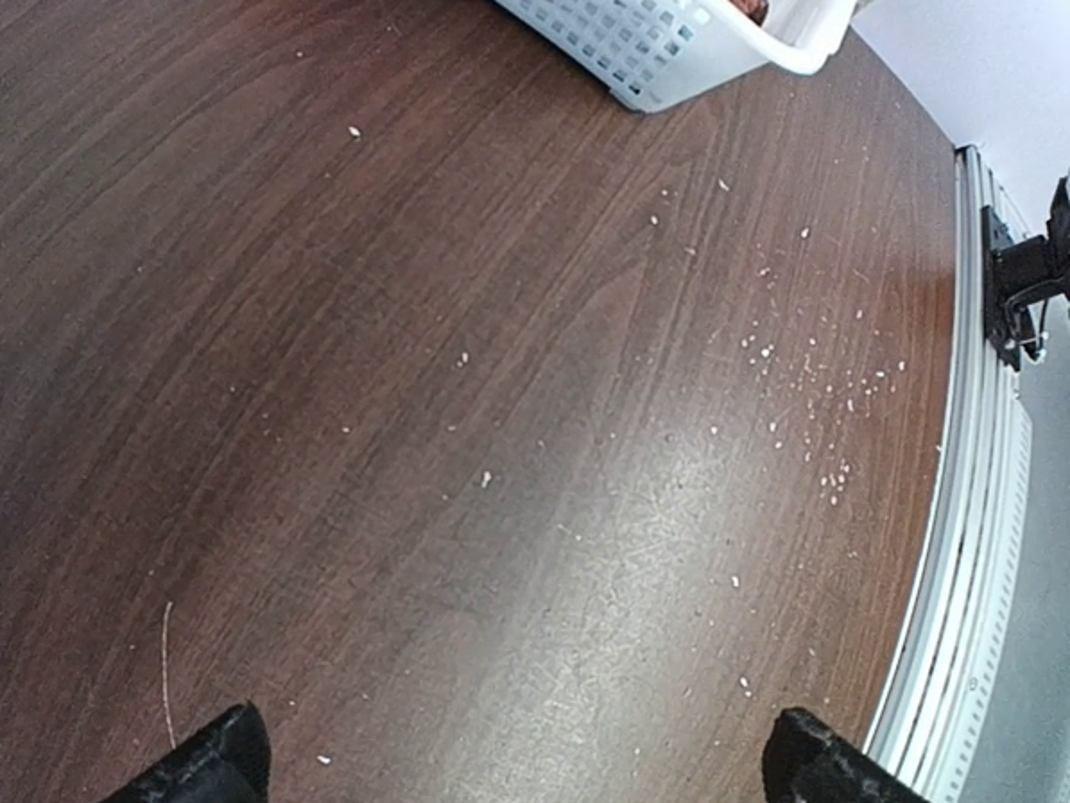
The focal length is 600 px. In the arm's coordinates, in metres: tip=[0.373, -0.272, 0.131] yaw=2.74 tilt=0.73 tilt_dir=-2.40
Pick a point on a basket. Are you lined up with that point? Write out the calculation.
Basket: pixel (662, 45)
Going straight down, the gripper lands at: (398, 657)
Offset right in the picture ≈ 0.092 m
Offset up in the picture ≈ 0.261 m
Picture right, in the arm's axes = (cos(yaw), sin(yaw)) = (cos(2.74), sin(2.74)) = (-0.920, 0.391)
Picture up, in the arm's axes = (-sin(yaw), cos(yaw)) = (-0.391, -0.920)
Move = offset right × picture right + offset up × picture up = 0.092 × (-0.920, 0.391) + 0.261 × (-0.391, -0.920) = (-0.187, -0.204) m
New position = tip + move = (0.373, -0.272) + (-0.187, -0.204) = (0.186, -0.476) m
Distance to move = √((-0.187)² + (-0.204)²) = 0.277 m
Lined up (within 0.02 m)? 0.277 ≥ 0.02, so no
